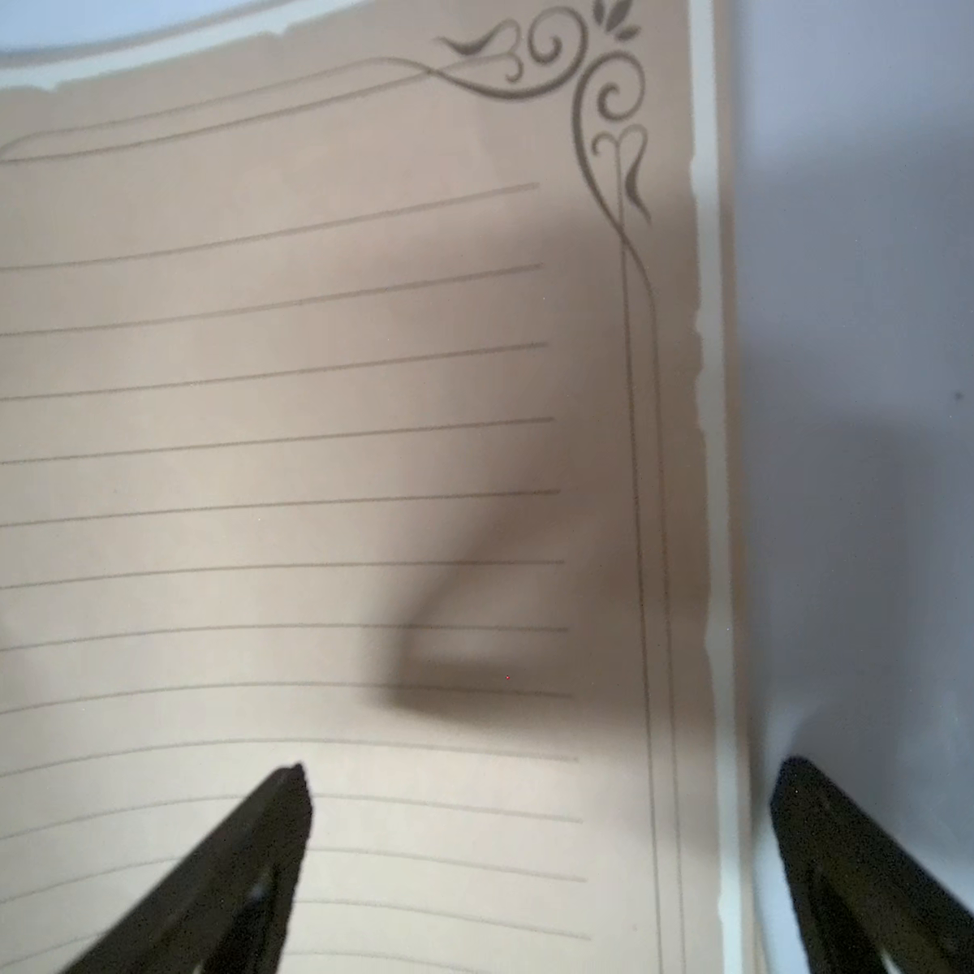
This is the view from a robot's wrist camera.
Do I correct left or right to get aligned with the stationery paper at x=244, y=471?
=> Left
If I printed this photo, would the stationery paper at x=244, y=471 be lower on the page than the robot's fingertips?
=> No
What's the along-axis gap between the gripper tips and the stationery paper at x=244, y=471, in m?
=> Approximately 0.036 meters
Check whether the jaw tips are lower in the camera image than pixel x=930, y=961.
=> No
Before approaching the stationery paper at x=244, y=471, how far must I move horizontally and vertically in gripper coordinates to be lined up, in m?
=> 0.058 meters left, then 0.041 meters up
